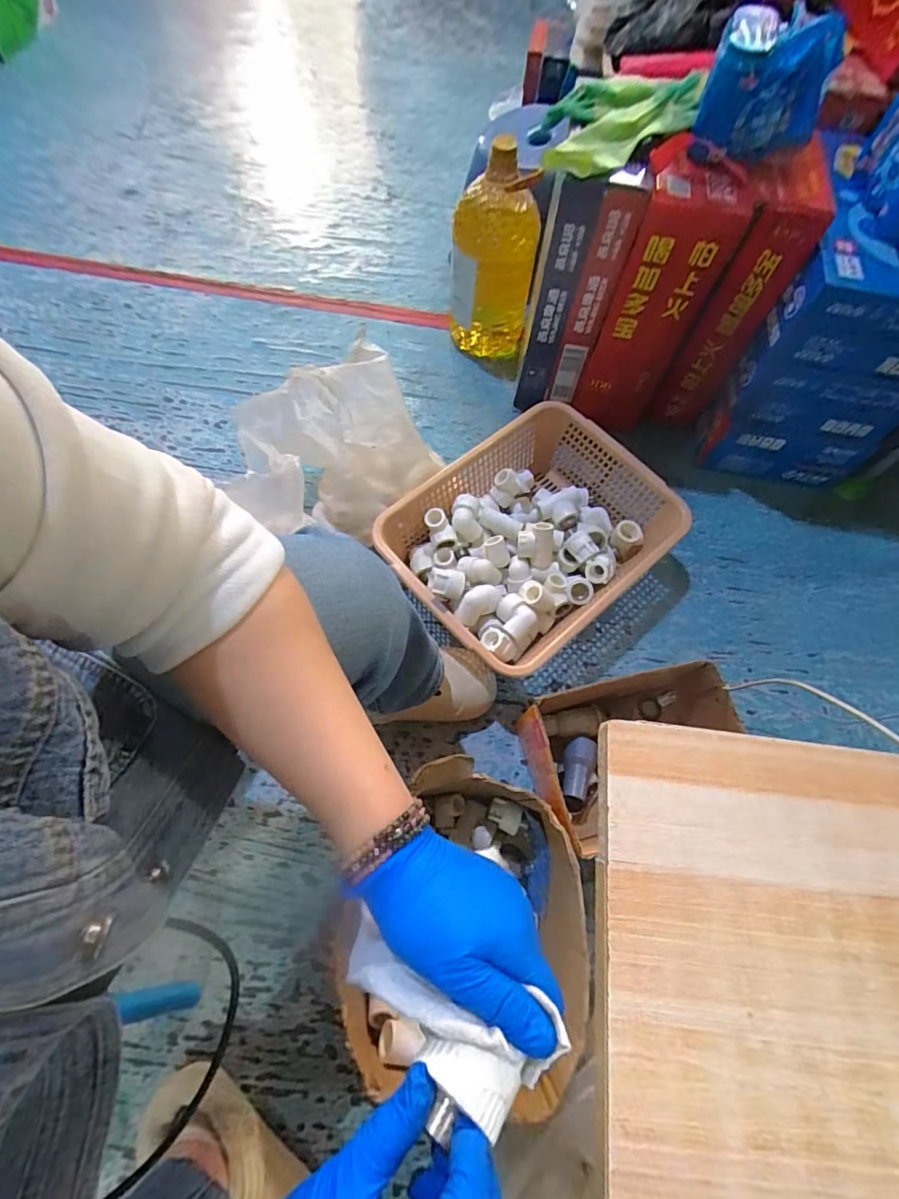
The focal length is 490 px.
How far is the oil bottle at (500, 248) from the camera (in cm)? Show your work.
Edge pixels: (500, 135), (493, 362)
Physical span: about 43.3 cm
Span in the image = sqrt((500 - 493)^2 + (362 - 135)^2) = 227 px
Distance from the camera = focal length * physical span / span in the image = 490 * 43.3 / 227 = 93.5 cm
